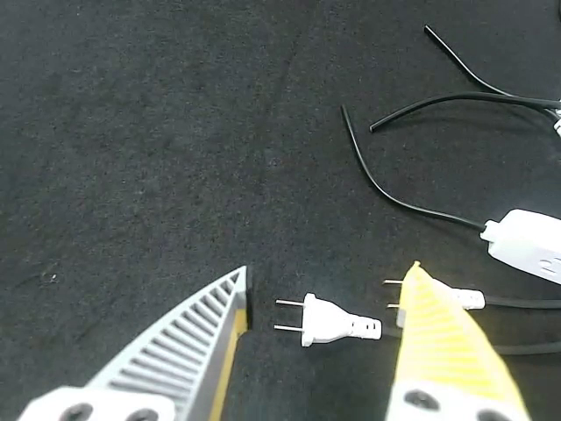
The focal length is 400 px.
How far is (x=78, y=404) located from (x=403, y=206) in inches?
7.82

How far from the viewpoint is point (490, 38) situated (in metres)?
0.309

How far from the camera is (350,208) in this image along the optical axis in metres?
0.230

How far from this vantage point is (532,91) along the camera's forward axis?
11.19 inches

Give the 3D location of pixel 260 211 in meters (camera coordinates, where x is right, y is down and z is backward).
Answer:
(-0.006, 0.003, -0.226)

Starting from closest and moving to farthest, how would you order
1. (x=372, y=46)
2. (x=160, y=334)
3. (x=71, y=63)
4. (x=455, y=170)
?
(x=160, y=334) < (x=455, y=170) < (x=71, y=63) < (x=372, y=46)

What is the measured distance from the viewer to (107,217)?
0.218m

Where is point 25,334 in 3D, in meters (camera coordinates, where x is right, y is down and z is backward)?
(-0.115, 0.060, -0.188)

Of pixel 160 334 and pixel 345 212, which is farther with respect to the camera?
pixel 345 212

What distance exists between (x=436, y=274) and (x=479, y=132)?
0.356 ft

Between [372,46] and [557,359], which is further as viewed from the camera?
[372,46]

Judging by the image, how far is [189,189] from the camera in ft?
0.754

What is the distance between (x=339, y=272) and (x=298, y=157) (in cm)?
7.6

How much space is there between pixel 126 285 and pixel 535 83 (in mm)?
306

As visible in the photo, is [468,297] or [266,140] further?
[266,140]

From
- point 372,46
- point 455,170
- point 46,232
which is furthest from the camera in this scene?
point 372,46

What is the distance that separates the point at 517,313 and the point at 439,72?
172mm

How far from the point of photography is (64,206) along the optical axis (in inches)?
8.66

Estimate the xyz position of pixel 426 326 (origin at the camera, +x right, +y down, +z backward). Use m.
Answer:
(0.041, 0.031, -0.105)

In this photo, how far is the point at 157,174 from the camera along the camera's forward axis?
0.764 feet

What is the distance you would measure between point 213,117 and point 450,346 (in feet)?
0.655

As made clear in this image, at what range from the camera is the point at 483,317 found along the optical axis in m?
0.205

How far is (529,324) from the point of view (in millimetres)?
205
